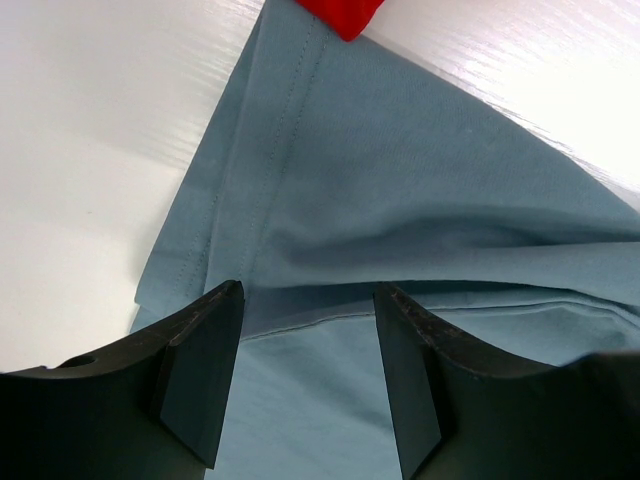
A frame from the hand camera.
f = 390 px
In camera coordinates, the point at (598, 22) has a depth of 0.140 metres.
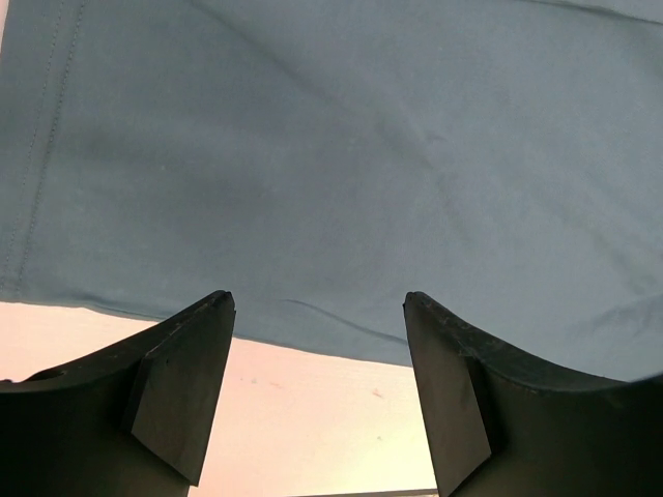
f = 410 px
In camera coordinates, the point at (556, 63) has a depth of 0.221 metres.
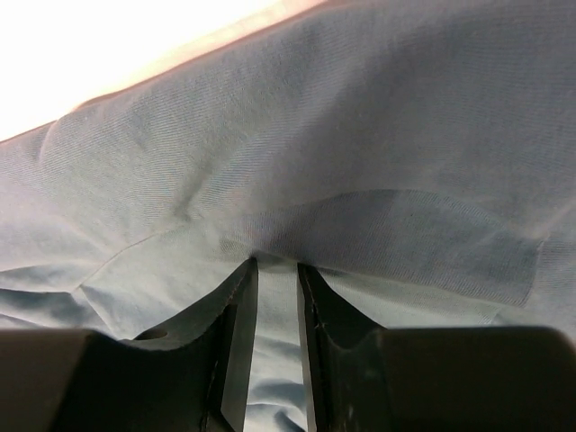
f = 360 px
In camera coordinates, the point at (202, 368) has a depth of 0.065 metres.
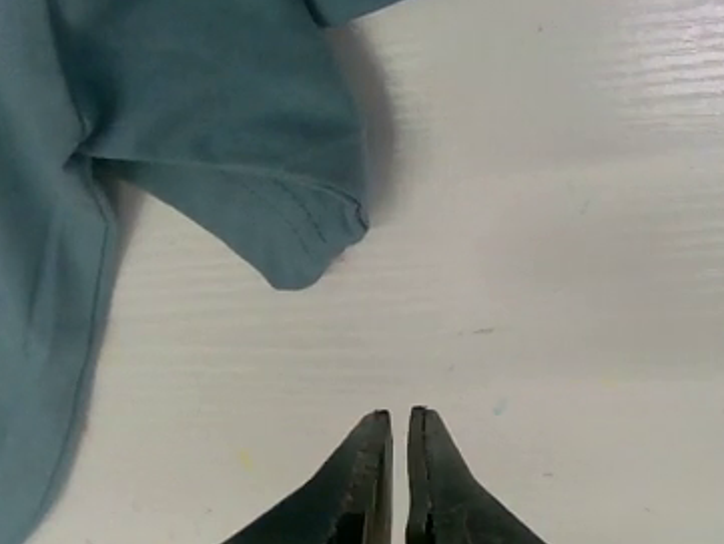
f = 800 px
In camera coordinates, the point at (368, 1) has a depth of 0.171 metres.
